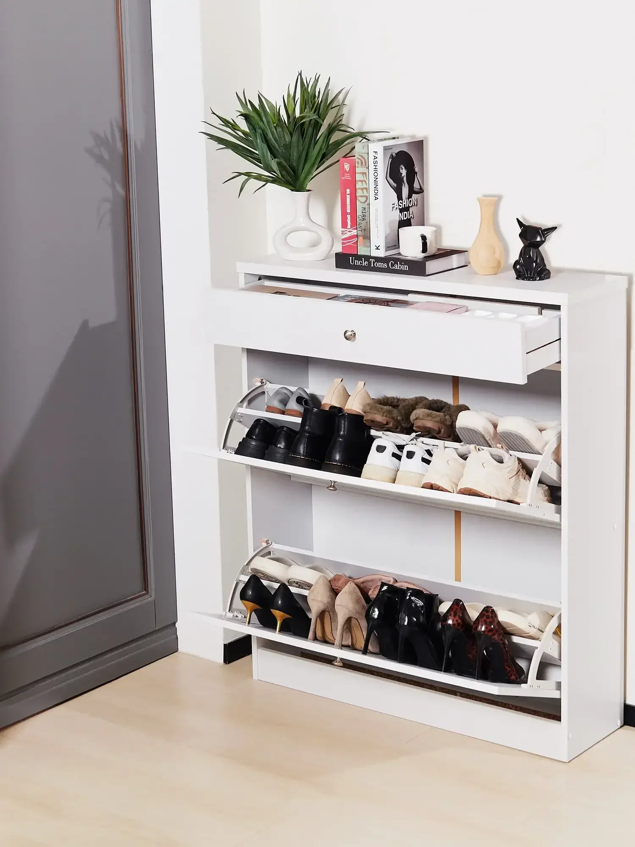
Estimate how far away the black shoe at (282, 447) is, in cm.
283.8
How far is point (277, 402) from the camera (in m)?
2.95
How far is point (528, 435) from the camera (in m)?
2.61
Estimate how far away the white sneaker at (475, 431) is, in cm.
266.4
